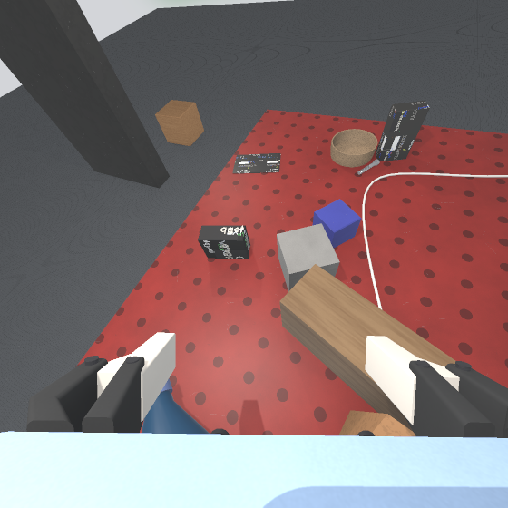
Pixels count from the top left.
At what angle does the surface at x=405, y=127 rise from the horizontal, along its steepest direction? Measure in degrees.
90
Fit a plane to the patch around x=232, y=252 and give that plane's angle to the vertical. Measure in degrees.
0
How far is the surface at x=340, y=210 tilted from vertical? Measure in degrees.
90
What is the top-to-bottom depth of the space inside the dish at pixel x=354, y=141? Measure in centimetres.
2.2
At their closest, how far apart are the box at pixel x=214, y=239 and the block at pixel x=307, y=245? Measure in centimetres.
4.2
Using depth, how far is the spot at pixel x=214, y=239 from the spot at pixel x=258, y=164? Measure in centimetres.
21.0
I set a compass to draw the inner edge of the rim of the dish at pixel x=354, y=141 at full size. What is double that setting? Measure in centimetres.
6.9
